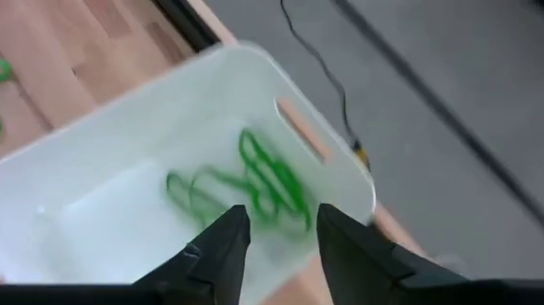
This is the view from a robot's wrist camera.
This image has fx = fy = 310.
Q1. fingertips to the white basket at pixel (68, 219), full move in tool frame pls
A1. Left: 146 millimeters, down: 55 millimeters and forward: 95 millimeters.

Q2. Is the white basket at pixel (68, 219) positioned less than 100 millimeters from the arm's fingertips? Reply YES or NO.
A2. NO.

